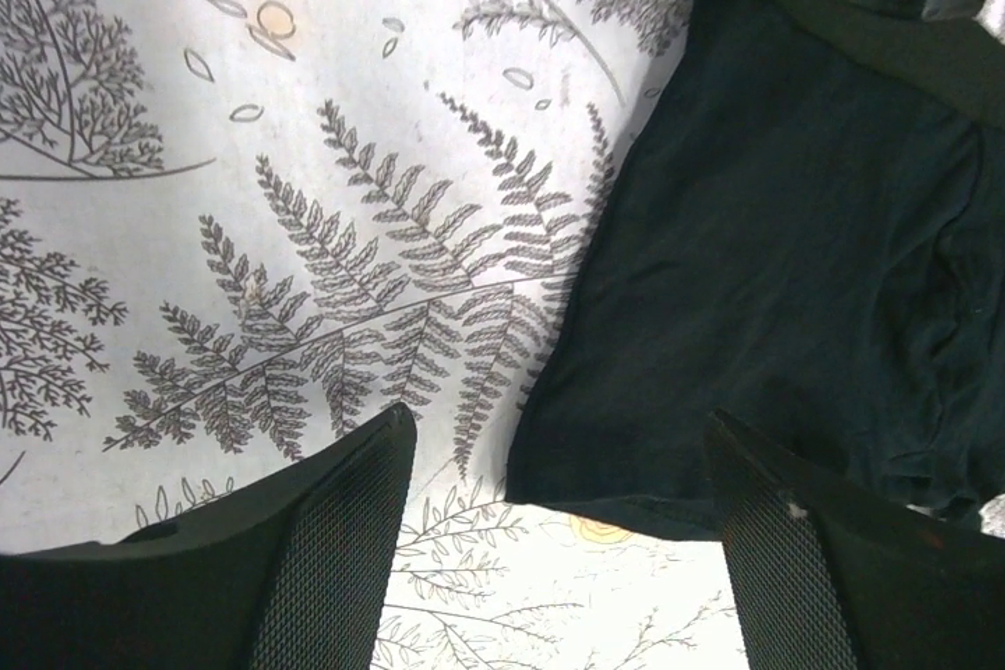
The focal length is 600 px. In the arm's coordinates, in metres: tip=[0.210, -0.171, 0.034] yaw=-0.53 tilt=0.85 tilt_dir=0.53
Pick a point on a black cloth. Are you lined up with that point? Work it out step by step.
Black cloth: at (856, 257)
Going straight down, the gripper lands at: (513, 392)
Offset right in the picture: about 0.144 m
Offset up in the picture: about 0.038 m
Picture right, in the arm's axes = (cos(yaw), sin(yaw)) = (cos(-0.53), sin(-0.53)) = (0.863, -0.506)
Picture up, in the arm's axes = (-sin(yaw), cos(yaw)) = (0.506, 0.863)
Move = offset right * picture right + offset up * picture up = 0.144 * (0.863, -0.506) + 0.038 * (0.506, 0.863) = (0.143, -0.040) m
New position = tip + move = (0.210, -0.171) + (0.143, -0.040) = (0.353, -0.211) m
Length of the move = sqrt(0.143^2 + (-0.040)^2) = 0.148 m
Lined up (within 0.02 m)? 0.148 >= 0.02, so no
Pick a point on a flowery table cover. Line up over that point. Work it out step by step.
Flowery table cover: at (293, 180)
Going straight down, the gripper lands at: (513, 392)
Offset right in the picture: about -0.054 m
Offset up in the picture: about 0.057 m
Picture right, in the arm's axes = (cos(yaw), sin(yaw)) = (cos(-0.53), sin(-0.53)) = (0.863, -0.506)
Picture up, in the arm's axes = (-sin(yaw), cos(yaw)) = (0.506, 0.863)
Move = offset right * picture right + offset up * picture up = -0.054 * (0.863, -0.506) + 0.057 * (0.506, 0.863) = (-0.018, 0.077) m
New position = tip + move = (0.210, -0.171) + (-0.018, 0.077) = (0.192, -0.094) m
Length of the move = sqrt((-0.018)^2 + 0.077^2) = 0.079 m
Lined up before moving (within 0.02 m)? 0.079 >= 0.02, so no
